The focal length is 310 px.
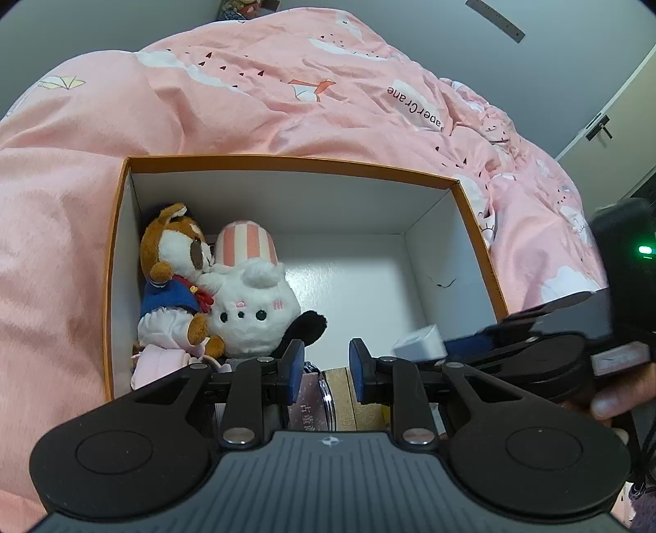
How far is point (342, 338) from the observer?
0.294 metres

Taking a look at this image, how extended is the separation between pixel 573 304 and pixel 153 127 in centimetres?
38.6

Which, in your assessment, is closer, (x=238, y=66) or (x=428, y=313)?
(x=428, y=313)

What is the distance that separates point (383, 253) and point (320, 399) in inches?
8.33

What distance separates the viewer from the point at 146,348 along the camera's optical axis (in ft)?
0.487

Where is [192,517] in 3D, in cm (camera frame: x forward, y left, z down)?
(3.6, 2.4, 4.2)

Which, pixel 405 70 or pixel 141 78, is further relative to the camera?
pixel 405 70

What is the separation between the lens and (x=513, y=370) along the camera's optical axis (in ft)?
0.402

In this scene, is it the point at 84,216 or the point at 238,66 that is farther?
the point at 238,66

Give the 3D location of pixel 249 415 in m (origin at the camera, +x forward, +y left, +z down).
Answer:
(0.067, 0.020, 0.034)

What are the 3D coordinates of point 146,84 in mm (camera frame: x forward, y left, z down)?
(230, 195, -199)

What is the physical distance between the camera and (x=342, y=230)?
0.338 m

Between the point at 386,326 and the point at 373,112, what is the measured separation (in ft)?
1.468

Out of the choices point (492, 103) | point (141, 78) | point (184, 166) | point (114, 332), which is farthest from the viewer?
point (492, 103)

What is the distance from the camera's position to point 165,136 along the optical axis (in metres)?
0.244

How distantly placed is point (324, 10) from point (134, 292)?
114.2 centimetres

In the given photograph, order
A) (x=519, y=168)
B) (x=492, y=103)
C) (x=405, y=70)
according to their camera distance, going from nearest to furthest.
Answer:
(x=405, y=70) < (x=519, y=168) < (x=492, y=103)

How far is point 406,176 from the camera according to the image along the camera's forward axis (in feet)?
0.866

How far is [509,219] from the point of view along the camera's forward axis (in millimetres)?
446

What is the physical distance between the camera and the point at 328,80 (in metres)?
0.514

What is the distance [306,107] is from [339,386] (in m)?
0.394

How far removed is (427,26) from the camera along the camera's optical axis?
54.70 inches

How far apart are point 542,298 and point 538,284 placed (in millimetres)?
28
